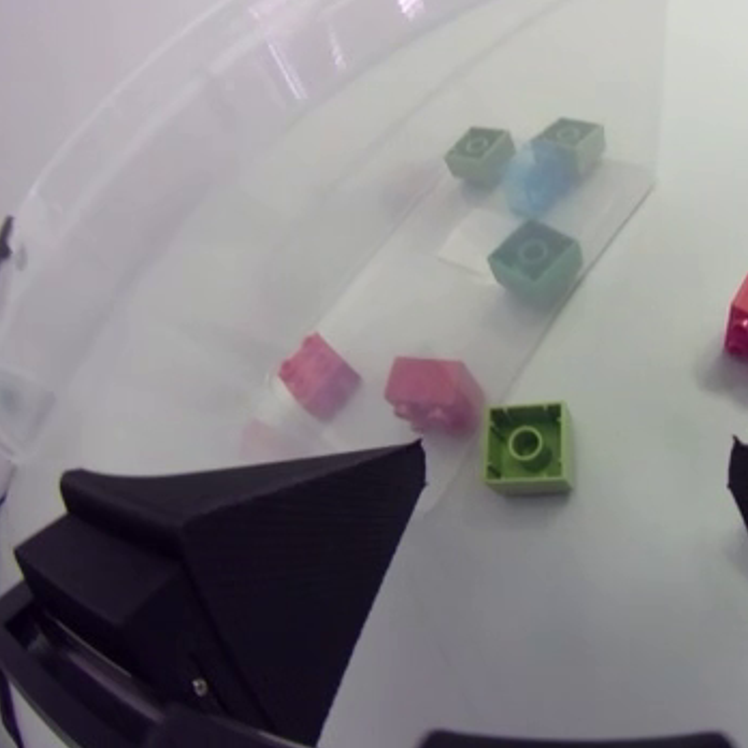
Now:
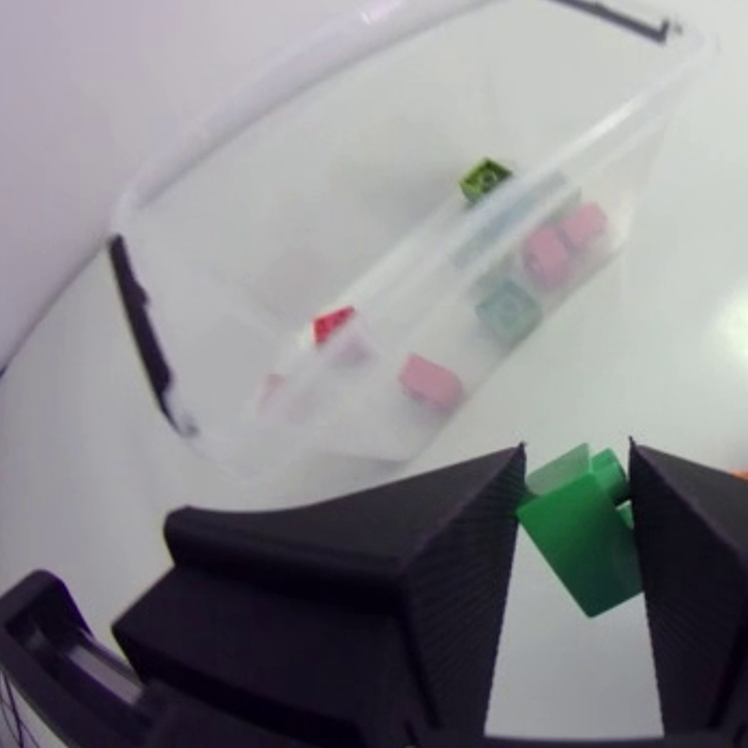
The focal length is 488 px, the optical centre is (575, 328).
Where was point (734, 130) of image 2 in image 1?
[737, 60]
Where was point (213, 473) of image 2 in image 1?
hidden
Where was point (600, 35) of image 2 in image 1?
out of view
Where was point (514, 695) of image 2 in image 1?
out of view
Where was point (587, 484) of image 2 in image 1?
moved
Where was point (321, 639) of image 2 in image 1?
on the gripper
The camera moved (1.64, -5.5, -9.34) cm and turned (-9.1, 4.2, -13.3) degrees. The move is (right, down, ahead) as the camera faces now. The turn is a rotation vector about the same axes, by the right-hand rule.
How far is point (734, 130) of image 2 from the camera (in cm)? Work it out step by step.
Same point in image 1: (737, 60)
Lens distortion: too large to triangulate
Depth ~ 41.3 cm
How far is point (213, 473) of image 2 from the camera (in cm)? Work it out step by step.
Same point in image 1: hidden, so can't triangulate
Depth ~ 27.7 cm
